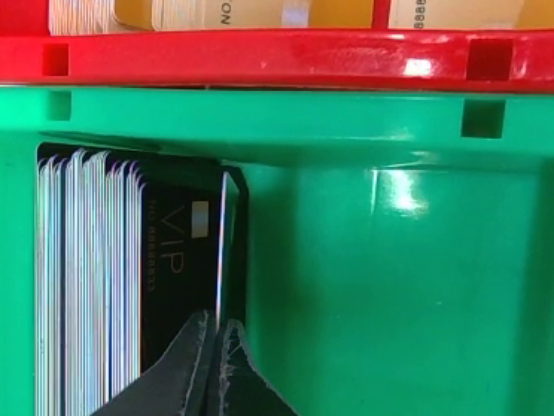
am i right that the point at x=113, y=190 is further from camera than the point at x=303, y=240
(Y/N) N
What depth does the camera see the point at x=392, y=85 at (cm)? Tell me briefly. Roughly 11.0 cm from the viewpoint.
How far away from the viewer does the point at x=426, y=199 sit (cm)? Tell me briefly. Its depth is about 18.1 cm.
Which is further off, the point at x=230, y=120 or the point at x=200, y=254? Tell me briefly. The point at x=200, y=254 lies farther out.
